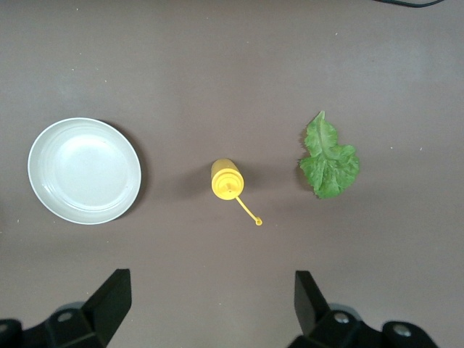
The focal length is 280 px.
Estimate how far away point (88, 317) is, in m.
0.111
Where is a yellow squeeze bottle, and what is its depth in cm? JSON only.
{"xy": [228, 183], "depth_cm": 40.2}
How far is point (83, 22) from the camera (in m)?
0.482
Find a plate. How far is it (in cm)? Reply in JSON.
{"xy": [84, 170], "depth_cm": 52.4}
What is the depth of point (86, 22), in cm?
48.2
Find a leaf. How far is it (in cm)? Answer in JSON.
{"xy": [330, 170], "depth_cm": 55.5}
